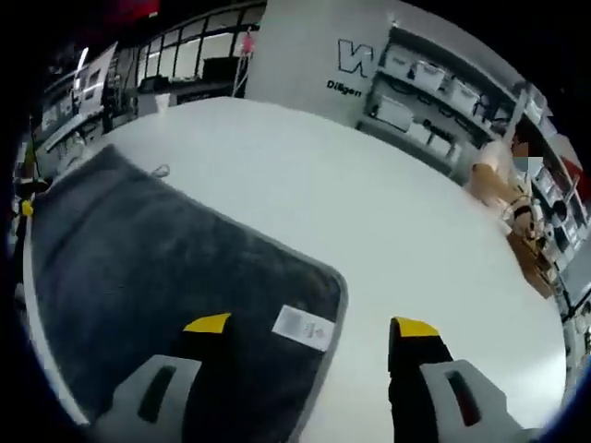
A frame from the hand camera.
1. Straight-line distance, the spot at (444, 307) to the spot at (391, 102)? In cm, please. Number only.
208.9
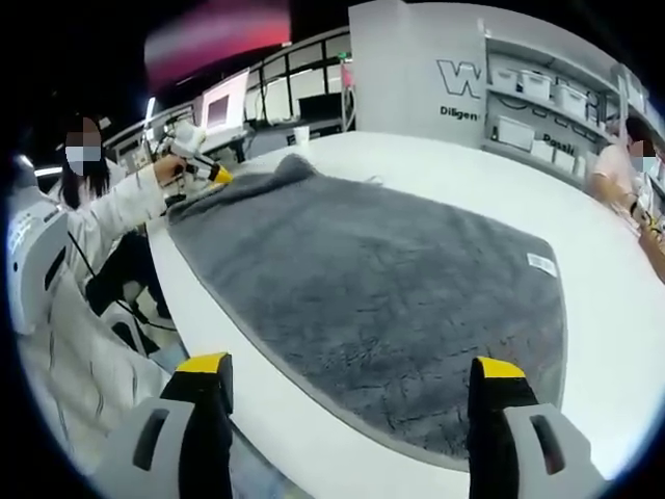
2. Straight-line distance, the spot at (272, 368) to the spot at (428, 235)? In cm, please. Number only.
23.6
